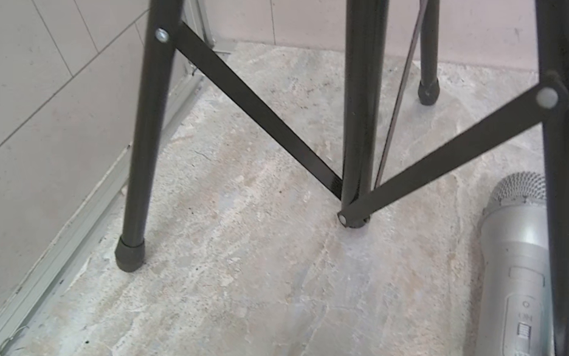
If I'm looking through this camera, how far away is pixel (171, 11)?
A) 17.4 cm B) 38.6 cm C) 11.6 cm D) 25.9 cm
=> A
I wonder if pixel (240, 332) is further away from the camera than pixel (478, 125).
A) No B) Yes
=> B
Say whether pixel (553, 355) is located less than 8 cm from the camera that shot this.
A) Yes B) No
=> B
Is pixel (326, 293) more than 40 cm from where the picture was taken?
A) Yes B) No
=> B
